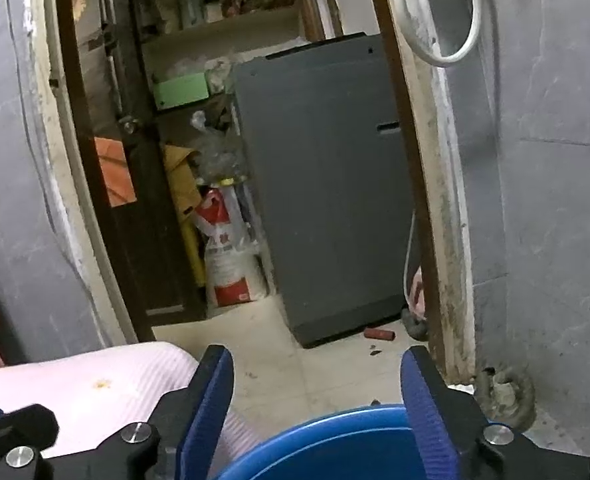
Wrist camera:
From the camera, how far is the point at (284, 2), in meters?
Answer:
1.784 m.
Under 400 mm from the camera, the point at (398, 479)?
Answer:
Yep.
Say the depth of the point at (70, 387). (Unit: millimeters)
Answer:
279 mm.
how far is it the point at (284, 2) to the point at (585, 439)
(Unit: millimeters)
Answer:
2067 mm.
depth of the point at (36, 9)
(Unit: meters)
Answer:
0.587 m.
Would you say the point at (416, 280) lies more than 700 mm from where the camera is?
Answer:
Yep.
